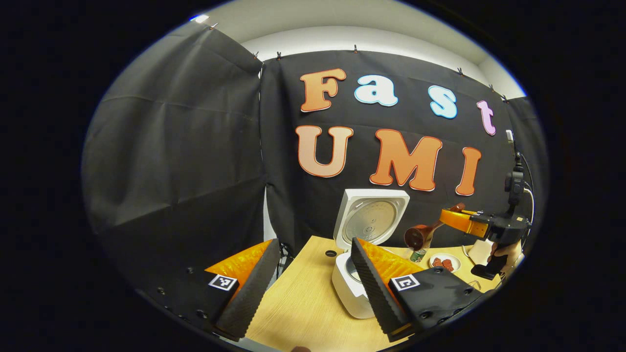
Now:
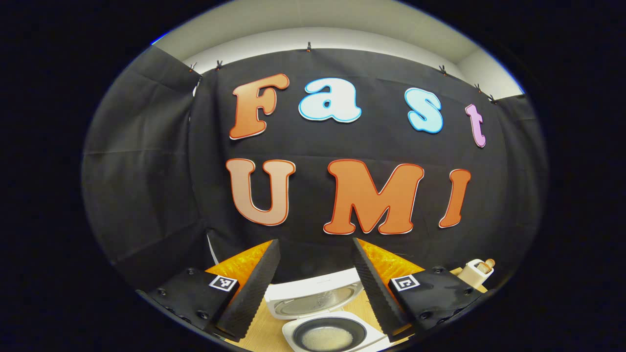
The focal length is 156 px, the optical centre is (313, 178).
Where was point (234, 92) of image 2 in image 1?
[302, 78]
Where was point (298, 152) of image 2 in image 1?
[354, 123]
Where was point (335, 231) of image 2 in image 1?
[378, 181]
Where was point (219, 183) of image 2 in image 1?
[282, 147]
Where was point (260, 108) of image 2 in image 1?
[325, 92]
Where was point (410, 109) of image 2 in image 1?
[432, 100]
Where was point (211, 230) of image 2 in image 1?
[269, 185]
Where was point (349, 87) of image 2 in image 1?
[389, 83]
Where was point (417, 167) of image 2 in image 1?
[437, 140]
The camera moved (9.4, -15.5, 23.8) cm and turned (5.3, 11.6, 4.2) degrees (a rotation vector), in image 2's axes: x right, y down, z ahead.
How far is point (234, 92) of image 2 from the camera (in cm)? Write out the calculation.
In image 1: (302, 78)
Lens distortion: too large to triangulate
Depth by eye ≈ 59.6 cm
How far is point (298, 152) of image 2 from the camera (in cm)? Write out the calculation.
In image 1: (354, 123)
Lens distortion: too large to triangulate
Depth by eye ≈ 56.9 cm
